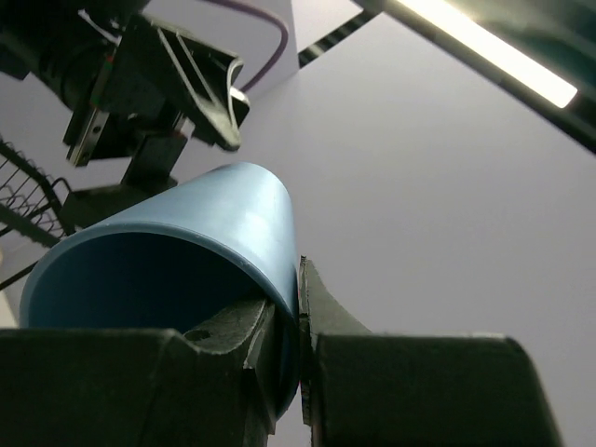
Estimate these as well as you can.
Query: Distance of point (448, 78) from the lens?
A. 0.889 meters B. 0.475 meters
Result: A
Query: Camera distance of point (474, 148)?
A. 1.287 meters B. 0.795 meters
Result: B
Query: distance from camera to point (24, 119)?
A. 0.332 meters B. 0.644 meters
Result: B
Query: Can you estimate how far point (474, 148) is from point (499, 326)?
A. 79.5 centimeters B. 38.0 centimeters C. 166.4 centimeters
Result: B
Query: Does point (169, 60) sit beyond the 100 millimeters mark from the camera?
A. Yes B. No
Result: A
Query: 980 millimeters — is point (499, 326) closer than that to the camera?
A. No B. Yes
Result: B
